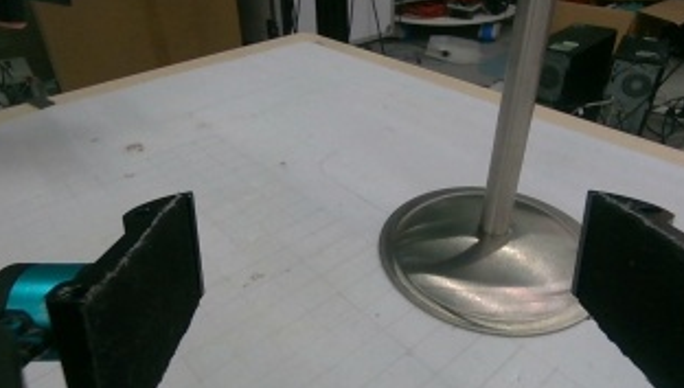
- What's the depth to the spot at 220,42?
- 2.081 meters
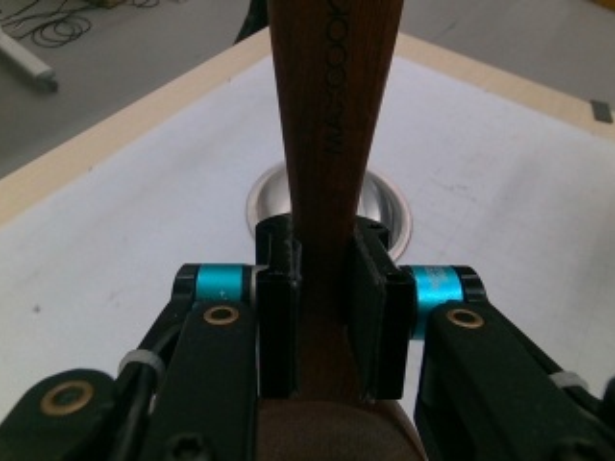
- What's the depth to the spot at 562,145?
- 0.486 meters
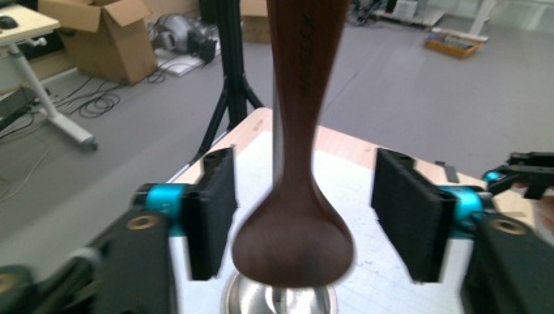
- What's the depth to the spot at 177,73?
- 2.116 meters
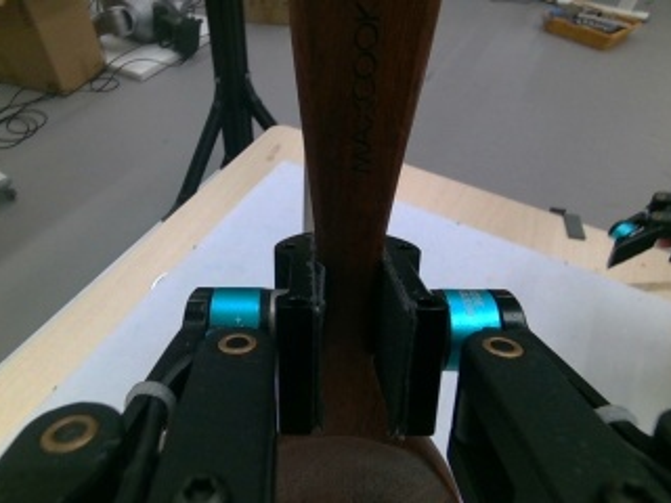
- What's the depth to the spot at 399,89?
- 0.069 meters
